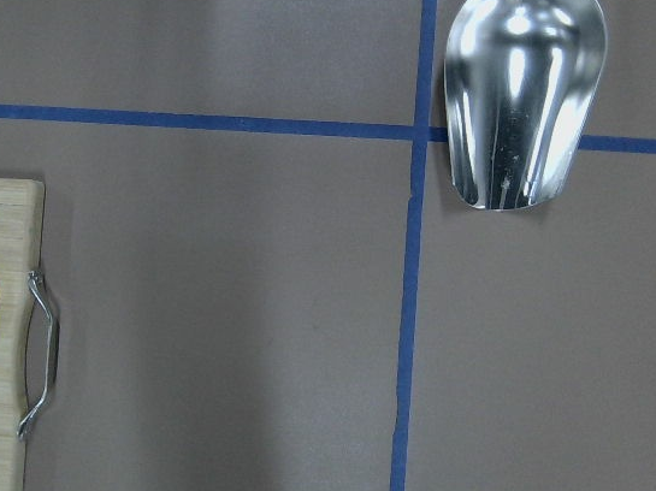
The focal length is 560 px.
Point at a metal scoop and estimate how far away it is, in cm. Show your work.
Position in the image: (520, 89)
Opposite edges: (444, 54), (591, 103)
Size in the image = √((591 - 444)² + (103 - 54)²) = 155 px
Actual size ≈ 10.0 cm
Depth = focal length × actual size / size in the image = 560 × 10.0 / 155 = 36.1 cm
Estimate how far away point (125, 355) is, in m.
0.392
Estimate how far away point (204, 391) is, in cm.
38.9
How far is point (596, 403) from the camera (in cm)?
37.4
